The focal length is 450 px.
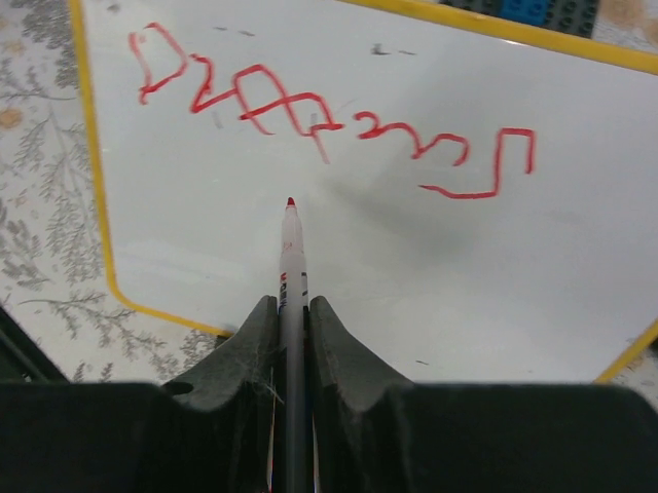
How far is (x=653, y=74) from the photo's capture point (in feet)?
0.515

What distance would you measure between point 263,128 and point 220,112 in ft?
0.068

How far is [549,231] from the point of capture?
0.657 ft

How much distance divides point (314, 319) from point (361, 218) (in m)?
0.102

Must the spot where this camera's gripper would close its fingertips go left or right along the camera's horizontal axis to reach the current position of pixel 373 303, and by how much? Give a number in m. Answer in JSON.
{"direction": "right", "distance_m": 0.036}

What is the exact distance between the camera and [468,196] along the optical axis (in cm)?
19.8

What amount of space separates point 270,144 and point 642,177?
150 mm

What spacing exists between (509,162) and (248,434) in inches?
6.36

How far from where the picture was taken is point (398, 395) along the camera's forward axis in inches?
1.37

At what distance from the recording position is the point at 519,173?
0.188 metres

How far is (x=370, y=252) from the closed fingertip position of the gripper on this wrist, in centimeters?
8.4

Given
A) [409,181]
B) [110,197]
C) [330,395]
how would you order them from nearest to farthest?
[330,395], [409,181], [110,197]

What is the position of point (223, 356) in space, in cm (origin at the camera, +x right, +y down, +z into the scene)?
(-2.2, 2.3, 9.1)

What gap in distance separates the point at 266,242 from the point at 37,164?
0.759 ft

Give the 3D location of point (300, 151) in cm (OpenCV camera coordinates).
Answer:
(-1.3, -4.3, 20.0)

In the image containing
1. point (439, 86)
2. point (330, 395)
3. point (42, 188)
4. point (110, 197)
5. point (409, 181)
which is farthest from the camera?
point (42, 188)

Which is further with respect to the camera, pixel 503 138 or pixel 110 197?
pixel 110 197

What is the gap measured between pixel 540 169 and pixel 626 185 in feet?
0.107

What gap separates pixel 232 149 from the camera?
0.674 ft

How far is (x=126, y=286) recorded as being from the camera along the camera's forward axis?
10.85 inches

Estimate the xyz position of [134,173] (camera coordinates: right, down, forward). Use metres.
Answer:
(-0.101, -0.038, 0.223)

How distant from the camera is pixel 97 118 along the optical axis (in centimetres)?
20.9

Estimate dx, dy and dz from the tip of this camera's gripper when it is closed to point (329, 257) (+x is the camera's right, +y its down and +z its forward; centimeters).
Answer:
(1.2, -1.4, 8.2)

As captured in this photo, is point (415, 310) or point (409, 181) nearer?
point (409, 181)

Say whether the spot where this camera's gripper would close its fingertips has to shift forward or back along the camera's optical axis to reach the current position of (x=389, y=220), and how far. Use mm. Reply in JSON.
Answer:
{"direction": "forward", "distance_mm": 63}

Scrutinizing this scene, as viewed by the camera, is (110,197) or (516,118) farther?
(110,197)

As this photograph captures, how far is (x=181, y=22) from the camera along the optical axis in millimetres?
177
